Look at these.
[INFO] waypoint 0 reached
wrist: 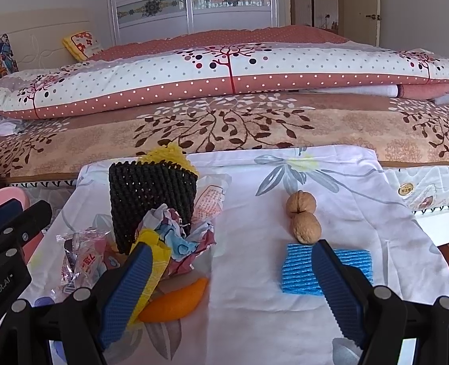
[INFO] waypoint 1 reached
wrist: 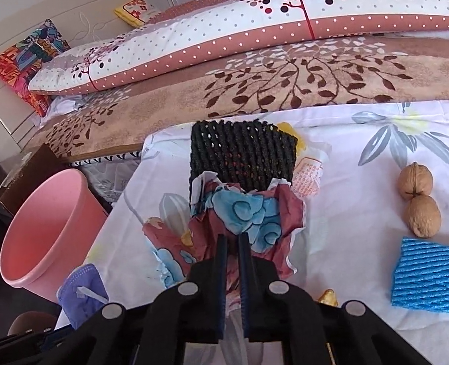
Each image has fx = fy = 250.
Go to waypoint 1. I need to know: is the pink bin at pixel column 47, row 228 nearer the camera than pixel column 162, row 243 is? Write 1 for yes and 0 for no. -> 0
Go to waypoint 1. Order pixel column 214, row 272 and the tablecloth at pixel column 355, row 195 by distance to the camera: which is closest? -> pixel column 214, row 272
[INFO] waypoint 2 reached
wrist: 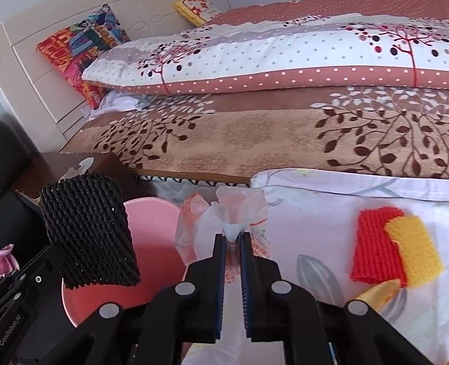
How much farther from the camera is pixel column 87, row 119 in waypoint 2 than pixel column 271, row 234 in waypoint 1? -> 76.8 cm
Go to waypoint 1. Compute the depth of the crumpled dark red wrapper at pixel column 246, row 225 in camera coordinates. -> 13.8 cm
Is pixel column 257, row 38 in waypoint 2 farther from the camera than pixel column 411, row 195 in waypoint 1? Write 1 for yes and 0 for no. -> 1
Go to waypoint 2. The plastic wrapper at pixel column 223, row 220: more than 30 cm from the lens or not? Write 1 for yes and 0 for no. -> 0
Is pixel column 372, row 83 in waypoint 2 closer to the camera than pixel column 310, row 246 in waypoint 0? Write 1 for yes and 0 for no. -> 0
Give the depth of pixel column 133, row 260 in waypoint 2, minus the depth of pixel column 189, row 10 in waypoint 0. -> -184.9 cm
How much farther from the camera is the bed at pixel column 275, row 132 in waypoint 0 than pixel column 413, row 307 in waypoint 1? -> 32.2 cm
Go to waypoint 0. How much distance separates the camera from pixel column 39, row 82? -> 61.2 cm
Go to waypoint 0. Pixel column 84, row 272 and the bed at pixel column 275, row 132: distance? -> 37.4 cm
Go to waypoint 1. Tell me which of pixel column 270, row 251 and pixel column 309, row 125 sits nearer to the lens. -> pixel column 270, row 251
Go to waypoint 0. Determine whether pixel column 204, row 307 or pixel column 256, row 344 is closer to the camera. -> pixel column 256, row 344
